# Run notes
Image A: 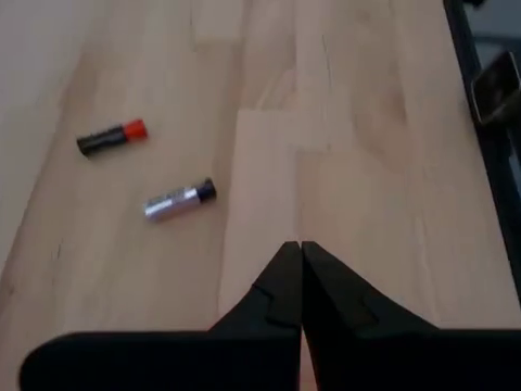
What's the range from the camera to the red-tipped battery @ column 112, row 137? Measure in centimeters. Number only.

25.5

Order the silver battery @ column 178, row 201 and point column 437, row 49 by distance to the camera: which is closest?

silver battery @ column 178, row 201

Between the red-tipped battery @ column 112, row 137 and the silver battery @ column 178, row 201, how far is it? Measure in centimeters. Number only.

7.3

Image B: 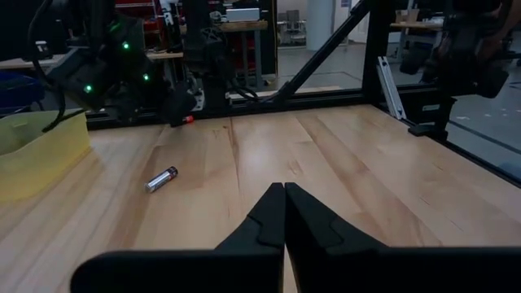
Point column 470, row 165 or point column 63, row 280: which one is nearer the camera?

point column 63, row 280

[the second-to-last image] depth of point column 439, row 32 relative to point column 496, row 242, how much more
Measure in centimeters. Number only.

9.0

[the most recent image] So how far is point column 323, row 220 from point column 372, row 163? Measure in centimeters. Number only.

33.9

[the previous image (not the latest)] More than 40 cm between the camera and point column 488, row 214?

no

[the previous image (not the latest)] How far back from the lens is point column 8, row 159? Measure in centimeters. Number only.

25.5

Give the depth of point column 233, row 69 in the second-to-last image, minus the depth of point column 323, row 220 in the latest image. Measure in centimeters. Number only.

22.7

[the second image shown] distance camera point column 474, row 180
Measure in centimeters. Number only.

32.9

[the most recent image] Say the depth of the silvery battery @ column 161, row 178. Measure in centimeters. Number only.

34.9

